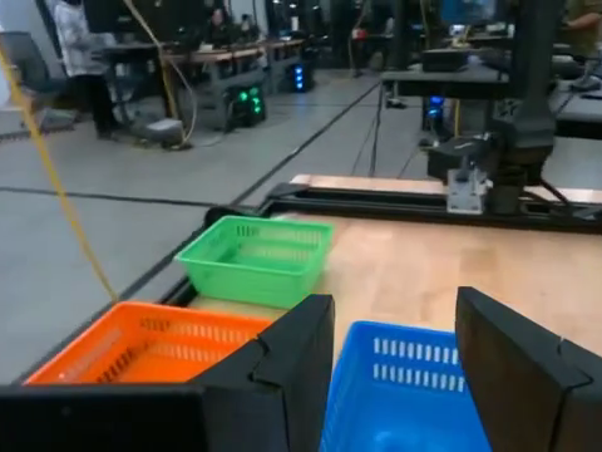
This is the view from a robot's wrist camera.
Horizontal and vertical move so the jaws point at the blue plastic tray @ (400, 407)? Give it in centimetres.
Answer:
3 centimetres right, then 19 centimetres down.
depth of the blue plastic tray @ (400, 407)
Give it in centimetres.
Answer:
32 centimetres.
